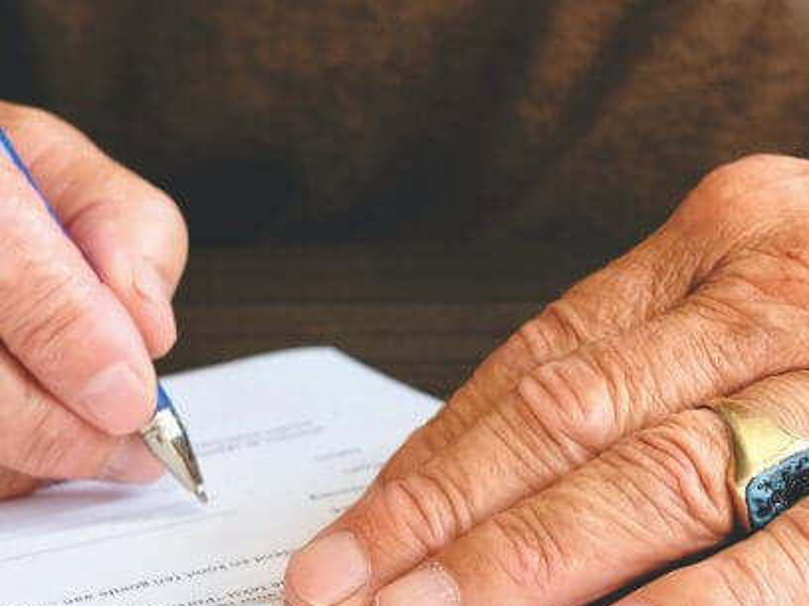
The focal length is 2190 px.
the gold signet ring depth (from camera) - 34cm
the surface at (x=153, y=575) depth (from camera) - 37cm
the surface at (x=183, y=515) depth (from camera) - 40cm
